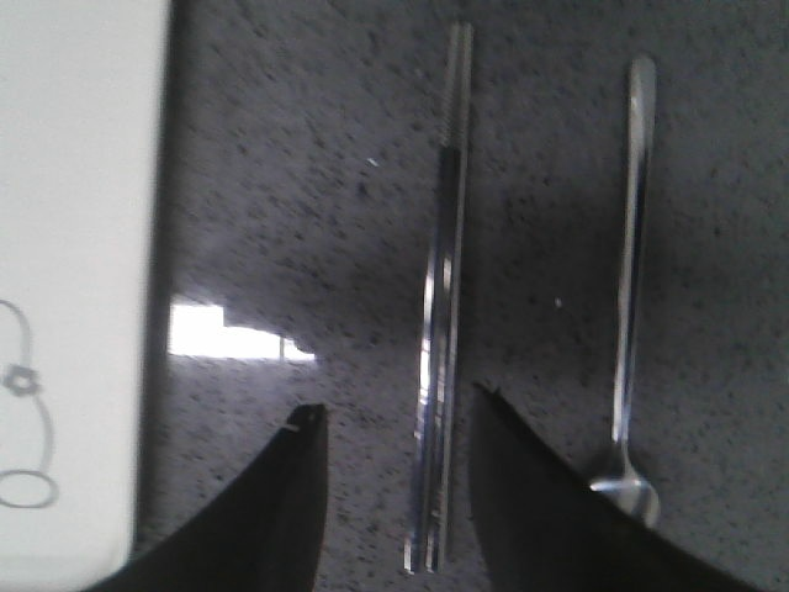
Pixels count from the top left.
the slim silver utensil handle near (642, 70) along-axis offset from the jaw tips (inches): 4.6
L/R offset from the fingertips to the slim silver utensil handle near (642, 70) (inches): right: 3.1
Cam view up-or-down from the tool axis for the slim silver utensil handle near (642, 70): up
